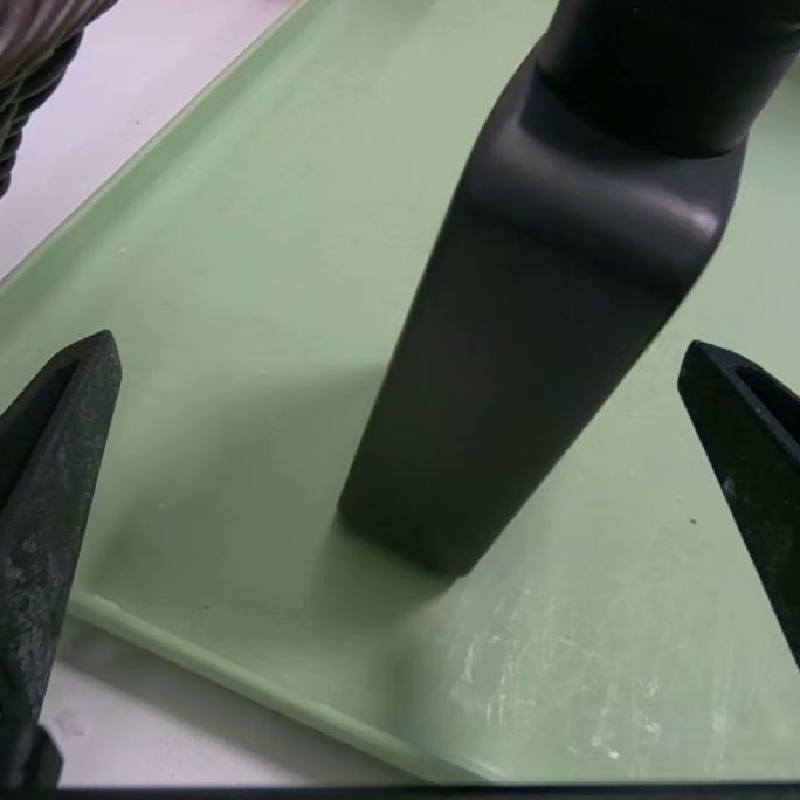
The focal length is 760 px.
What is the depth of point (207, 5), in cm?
31.3
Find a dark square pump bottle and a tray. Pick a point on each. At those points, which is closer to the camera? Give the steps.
Dark square pump bottle: pixel (592, 205), depth: about 9.5 cm
Tray: pixel (592, 663), depth: about 16.3 cm
Compare the depths: 9.5 < 16.3
Answer: dark square pump bottle
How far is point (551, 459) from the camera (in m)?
0.13
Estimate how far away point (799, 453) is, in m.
0.09
